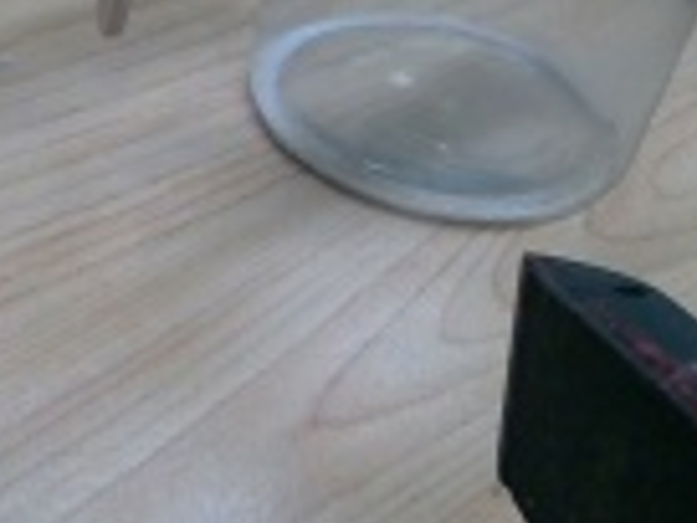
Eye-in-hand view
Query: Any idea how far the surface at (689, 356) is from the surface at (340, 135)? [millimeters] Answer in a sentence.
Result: The 3D distance between the surface at (689, 356) and the surface at (340, 135) comes to 126 millimetres.
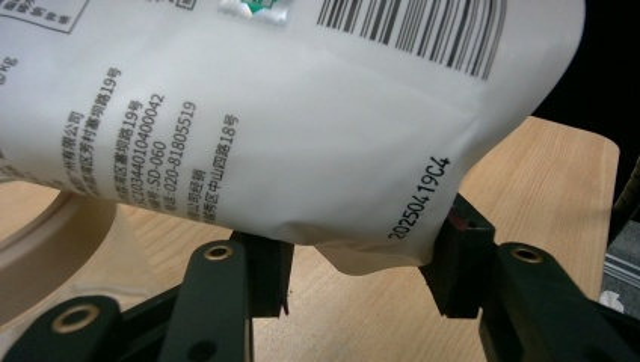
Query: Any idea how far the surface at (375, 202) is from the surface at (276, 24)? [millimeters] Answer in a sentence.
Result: The 3D distance between the surface at (375, 202) and the surface at (276, 24) comes to 36 millimetres.
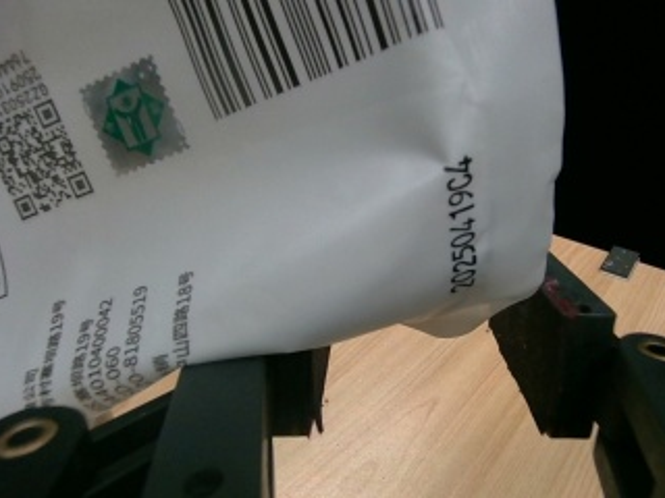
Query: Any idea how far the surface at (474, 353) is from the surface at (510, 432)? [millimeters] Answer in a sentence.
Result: The 3D distance between the surface at (474, 353) and the surface at (510, 432) comes to 57 millimetres.
